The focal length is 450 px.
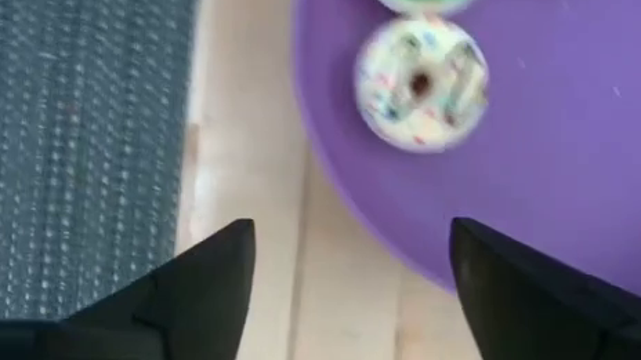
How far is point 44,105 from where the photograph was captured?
172 mm

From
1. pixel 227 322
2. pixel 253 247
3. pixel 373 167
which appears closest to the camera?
pixel 227 322

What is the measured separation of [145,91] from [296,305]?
4.01 inches

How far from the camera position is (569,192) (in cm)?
16.9

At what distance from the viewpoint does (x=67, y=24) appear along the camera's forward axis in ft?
0.559

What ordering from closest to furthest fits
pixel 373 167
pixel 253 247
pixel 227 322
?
pixel 227 322, pixel 253 247, pixel 373 167

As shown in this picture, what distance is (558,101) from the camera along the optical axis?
0.168 metres

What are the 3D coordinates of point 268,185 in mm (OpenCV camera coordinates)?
(-20, 2, 174)

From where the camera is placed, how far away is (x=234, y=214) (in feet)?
0.572

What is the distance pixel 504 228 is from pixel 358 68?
0.081m

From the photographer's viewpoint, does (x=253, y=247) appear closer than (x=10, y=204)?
Yes

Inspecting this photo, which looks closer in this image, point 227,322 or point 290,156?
point 227,322

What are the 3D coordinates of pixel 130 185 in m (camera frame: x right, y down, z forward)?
(-0.074, 0.002, 0.174)

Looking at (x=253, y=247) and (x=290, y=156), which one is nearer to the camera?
(x=253, y=247)

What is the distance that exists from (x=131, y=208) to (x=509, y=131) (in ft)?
0.485

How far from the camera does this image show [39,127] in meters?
0.172

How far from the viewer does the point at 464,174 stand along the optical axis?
16.9cm

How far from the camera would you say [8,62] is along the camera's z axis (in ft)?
0.562

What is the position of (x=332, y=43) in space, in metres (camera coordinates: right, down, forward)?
(0.004, -0.049, 0.160)

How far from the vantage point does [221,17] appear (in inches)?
6.70

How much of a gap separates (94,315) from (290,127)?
0.391ft

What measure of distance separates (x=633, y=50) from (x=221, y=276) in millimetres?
174

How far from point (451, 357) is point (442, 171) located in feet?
0.241
